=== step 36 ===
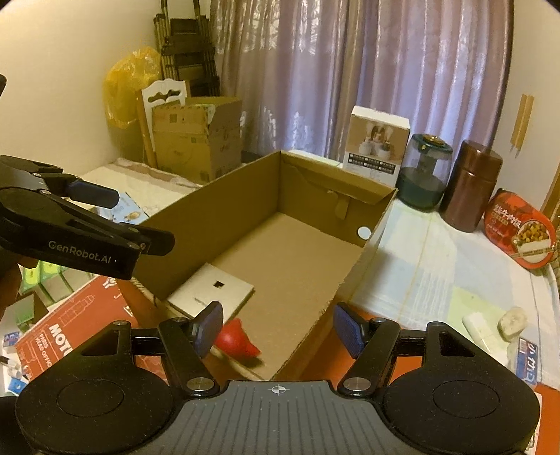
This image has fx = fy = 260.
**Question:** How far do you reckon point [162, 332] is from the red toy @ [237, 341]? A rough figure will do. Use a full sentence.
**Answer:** Measured in 3D, the distance from point [162, 332] to the red toy @ [237, 341] is 0.19 meters.

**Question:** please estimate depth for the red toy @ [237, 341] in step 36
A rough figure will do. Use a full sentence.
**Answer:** Along the camera's viewing axis, the red toy @ [237, 341] in step 36 is 0.25 meters out.

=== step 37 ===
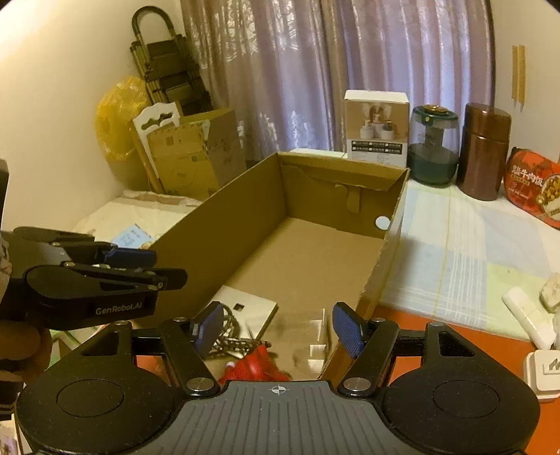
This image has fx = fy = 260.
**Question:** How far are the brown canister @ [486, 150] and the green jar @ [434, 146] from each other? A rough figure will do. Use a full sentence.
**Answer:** Between the brown canister @ [486, 150] and the green jar @ [434, 146], the distance is 0.11 meters.

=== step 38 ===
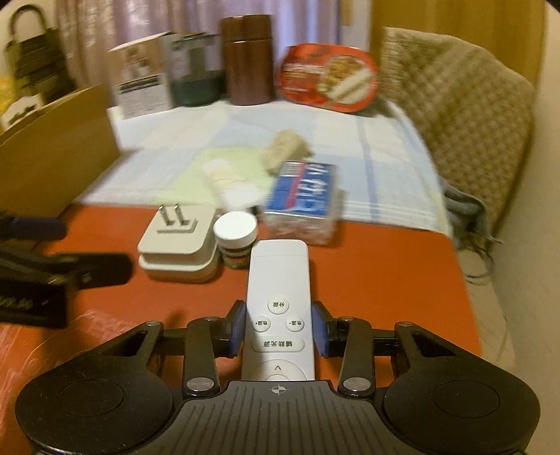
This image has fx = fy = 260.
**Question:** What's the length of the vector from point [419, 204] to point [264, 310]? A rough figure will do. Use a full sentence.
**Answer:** Point [264, 310] lies at a distance from point [419, 204] of about 0.20 meters.

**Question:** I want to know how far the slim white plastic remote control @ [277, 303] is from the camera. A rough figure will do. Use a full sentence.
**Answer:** In this image, the depth of the slim white plastic remote control @ [277, 303] is roughly 0.14 meters.

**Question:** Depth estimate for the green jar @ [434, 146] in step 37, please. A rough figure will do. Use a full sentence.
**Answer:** The z-distance from the camera to the green jar @ [434, 146] in step 37 is 0.46 meters.

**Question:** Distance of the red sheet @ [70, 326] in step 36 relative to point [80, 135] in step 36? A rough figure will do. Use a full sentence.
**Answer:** The straight-line distance between point [80, 135] in step 36 and the red sheet @ [70, 326] in step 36 is 1.38 meters.

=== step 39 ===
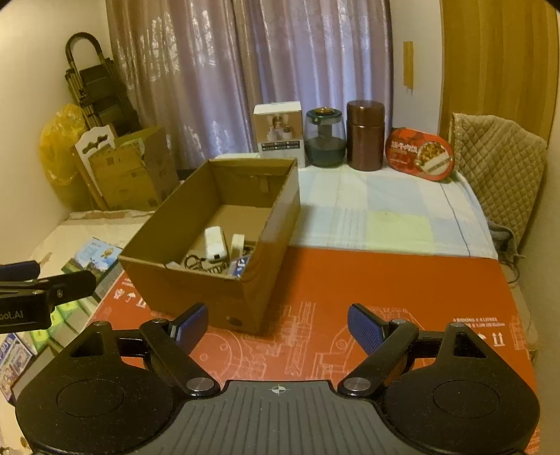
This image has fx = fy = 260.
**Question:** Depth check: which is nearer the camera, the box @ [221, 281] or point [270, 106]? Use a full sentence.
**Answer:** Comparing the box @ [221, 281] and point [270, 106], the smaller distance from the camera belongs to the box @ [221, 281].

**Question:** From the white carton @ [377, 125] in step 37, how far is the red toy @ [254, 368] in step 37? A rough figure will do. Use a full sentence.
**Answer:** The straight-line distance between the white carton @ [377, 125] in step 37 and the red toy @ [254, 368] in step 37 is 0.48 meters.

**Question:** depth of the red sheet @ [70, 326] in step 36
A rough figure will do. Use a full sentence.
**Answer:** The distance from the camera to the red sheet @ [70, 326] in step 36 is 0.27 meters.

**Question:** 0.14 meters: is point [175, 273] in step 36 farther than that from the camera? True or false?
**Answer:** True.

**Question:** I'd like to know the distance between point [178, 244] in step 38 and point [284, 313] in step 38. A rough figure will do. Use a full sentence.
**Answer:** The 3D distance between point [178, 244] in step 38 and point [284, 313] in step 38 comes to 0.09 meters.

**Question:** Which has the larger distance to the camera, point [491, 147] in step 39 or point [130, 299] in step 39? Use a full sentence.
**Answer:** Between point [491, 147] in step 39 and point [130, 299] in step 39, the greater distance from the camera belongs to point [491, 147] in step 39.

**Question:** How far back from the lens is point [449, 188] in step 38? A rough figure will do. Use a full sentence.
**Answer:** Seen from the camera, point [449, 188] in step 38 lies at a depth of 0.53 meters.

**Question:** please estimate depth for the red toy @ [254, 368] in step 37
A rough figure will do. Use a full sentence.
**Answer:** The scene depth at the red toy @ [254, 368] in step 37 is 0.22 meters.

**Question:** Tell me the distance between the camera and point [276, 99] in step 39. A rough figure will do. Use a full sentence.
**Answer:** The camera is separated from point [276, 99] in step 39 by 1.50 meters.

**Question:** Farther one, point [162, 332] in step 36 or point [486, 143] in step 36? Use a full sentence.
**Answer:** Seen from the camera, of point [162, 332] in step 36 and point [486, 143] in step 36 the further one is point [486, 143] in step 36.

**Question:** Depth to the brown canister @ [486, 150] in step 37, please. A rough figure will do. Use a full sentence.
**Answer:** The picture puts the brown canister @ [486, 150] in step 37 at a depth of 0.40 meters.

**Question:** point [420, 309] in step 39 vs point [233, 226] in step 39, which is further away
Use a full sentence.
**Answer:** Of the pair point [420, 309] in step 39 and point [233, 226] in step 39, the one farther out is point [233, 226] in step 39.

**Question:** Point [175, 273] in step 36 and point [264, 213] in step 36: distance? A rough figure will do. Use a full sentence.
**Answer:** A straight line from point [175, 273] in step 36 to point [264, 213] in step 36 would be 0.20 meters long.

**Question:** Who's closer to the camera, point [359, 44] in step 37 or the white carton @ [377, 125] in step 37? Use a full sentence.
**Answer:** Of the two, point [359, 44] in step 37 and the white carton @ [377, 125] in step 37, the one nearest the camera is the white carton @ [377, 125] in step 37.

